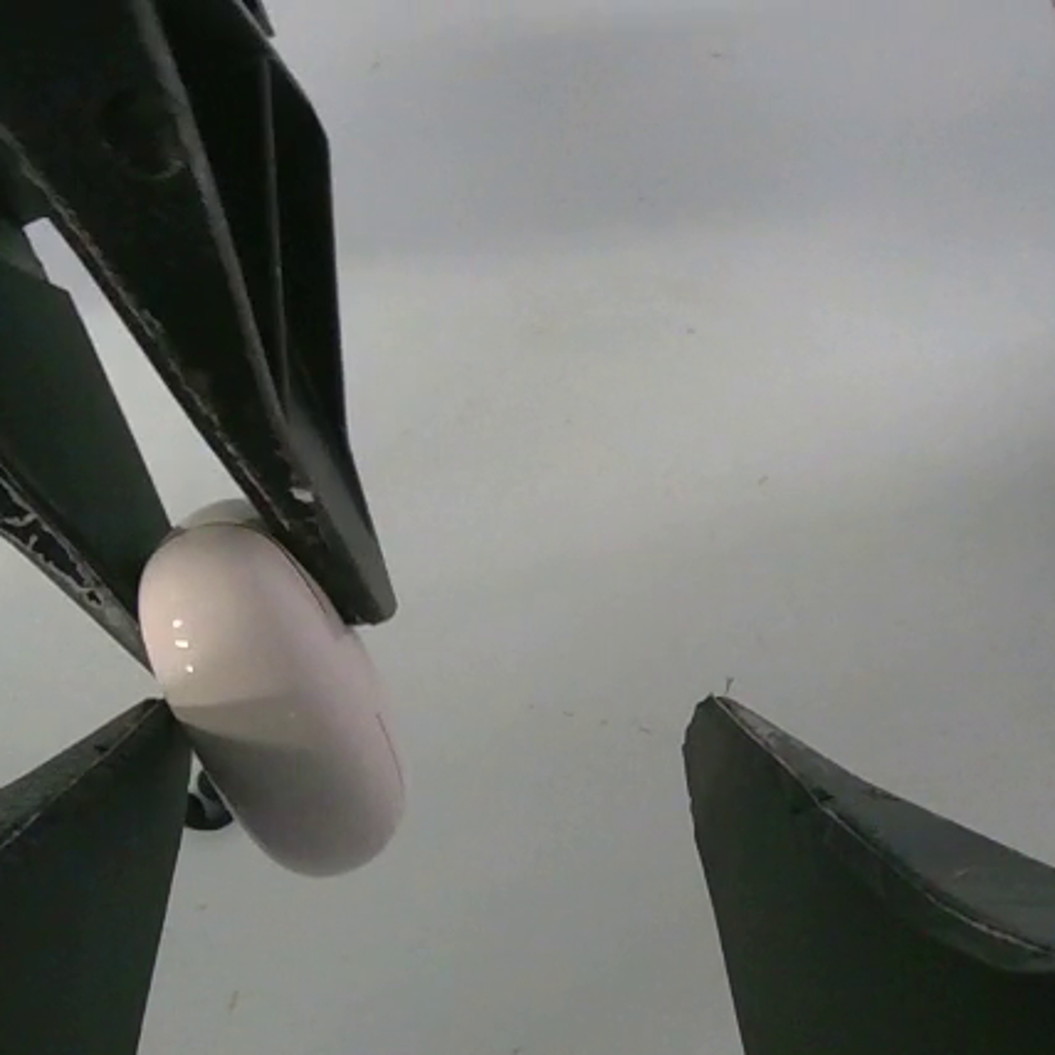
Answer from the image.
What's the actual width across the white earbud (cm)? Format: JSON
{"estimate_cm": 2.6}
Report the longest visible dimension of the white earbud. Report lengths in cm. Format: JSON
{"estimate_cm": 5.3}
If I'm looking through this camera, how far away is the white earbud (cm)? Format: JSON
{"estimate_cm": 13.6}
